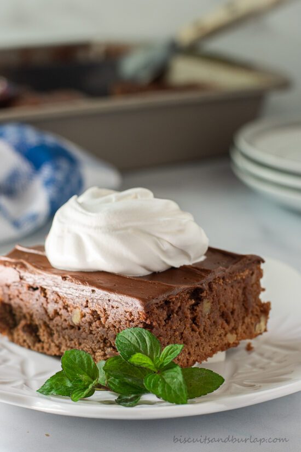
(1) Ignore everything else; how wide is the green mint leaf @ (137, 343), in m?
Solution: 0.018m
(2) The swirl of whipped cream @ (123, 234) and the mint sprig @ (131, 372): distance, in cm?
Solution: 6.4cm
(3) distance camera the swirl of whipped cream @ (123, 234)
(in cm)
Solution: 38.9cm
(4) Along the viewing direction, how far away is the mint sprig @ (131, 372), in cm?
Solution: 35.5cm
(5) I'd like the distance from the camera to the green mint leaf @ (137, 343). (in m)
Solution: 0.358m
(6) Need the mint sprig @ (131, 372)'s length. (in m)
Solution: 0.071m
